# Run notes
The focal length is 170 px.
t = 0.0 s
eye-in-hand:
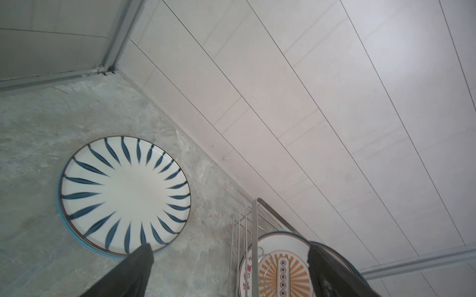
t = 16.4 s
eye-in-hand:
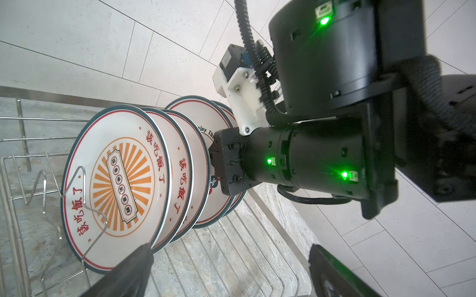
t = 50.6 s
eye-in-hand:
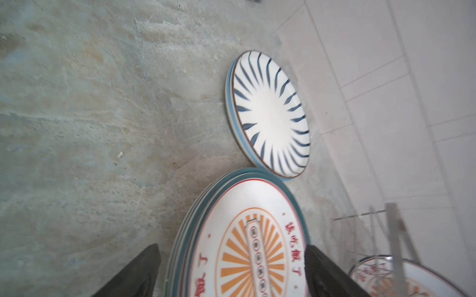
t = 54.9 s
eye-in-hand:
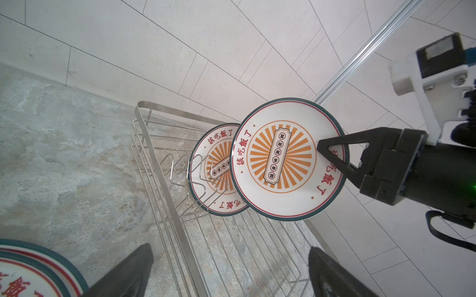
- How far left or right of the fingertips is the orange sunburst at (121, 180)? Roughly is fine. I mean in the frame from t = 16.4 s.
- The lateral offset of the orange sunburst at (121, 180) from the gripper fingertips is 5 in to the left.
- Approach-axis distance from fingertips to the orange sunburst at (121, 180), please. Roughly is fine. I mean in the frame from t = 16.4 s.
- Looking down the gripper's axis, the fingertips are behind the orange sunburst at (121, 180) by 4 in.
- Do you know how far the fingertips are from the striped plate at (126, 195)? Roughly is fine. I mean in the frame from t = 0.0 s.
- The striped plate at (126, 195) lies roughly 10 in from the fingertips.
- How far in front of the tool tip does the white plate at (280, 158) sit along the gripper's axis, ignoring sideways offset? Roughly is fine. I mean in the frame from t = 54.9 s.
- In the gripper's forward direction, the gap from the tips to the white plate at (280, 158) measures 7 in.
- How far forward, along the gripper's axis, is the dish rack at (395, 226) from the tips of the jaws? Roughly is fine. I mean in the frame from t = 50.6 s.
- The forward offset of the dish rack at (395, 226) from the gripper's fingertips along the gripper's axis is 5 in.
